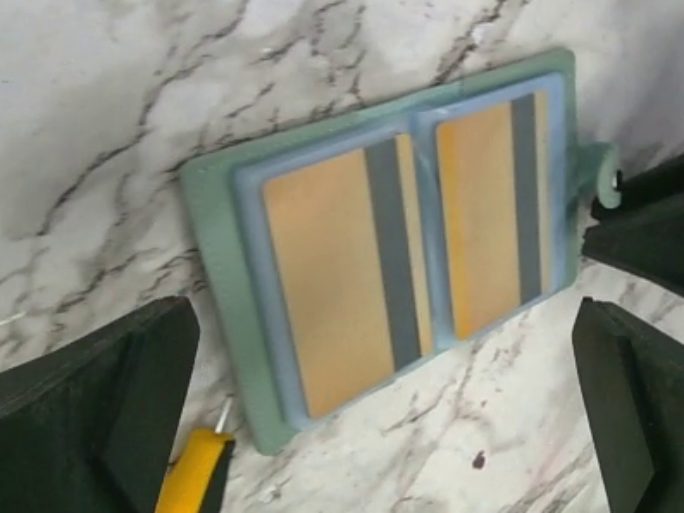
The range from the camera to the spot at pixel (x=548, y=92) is 249 millimeters.
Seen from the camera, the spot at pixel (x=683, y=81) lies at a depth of 302 millimeters.
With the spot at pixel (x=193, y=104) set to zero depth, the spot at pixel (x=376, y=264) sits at 37 millimeters.
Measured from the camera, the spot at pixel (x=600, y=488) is 375 millimeters away.
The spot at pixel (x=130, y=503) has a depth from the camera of 124 millimeters.
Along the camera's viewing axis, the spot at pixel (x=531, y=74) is 248 millimeters out.
